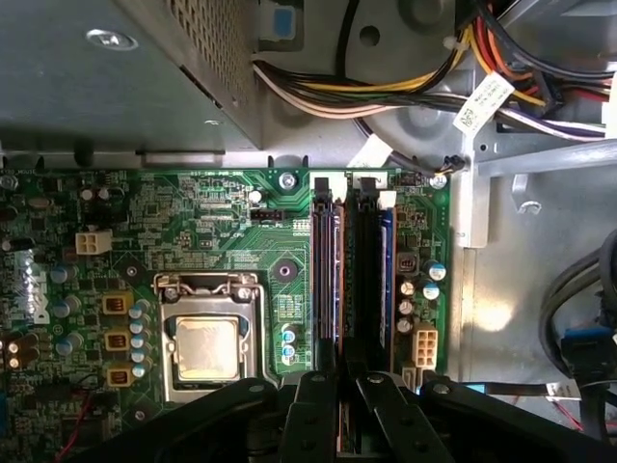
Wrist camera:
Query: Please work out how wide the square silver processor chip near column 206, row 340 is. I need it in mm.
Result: 30 millimetres
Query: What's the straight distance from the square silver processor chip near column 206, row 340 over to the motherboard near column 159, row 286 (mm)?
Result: 34 millimetres
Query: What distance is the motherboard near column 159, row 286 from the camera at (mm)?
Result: 184 millimetres
